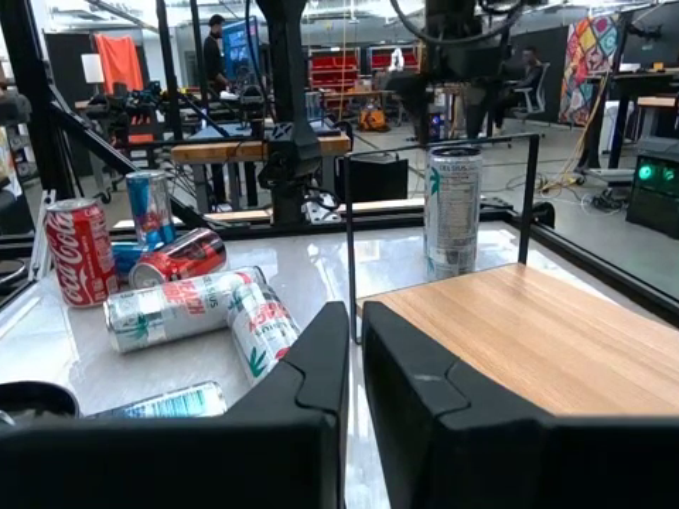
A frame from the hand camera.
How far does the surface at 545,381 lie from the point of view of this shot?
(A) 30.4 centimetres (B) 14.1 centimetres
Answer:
A
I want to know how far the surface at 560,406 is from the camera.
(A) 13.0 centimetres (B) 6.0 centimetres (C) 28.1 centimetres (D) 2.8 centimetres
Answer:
C
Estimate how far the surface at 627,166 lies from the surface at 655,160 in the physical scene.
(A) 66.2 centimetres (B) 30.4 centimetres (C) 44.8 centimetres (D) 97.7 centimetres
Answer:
D
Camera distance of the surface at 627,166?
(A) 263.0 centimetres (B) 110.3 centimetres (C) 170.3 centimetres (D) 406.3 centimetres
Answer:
D
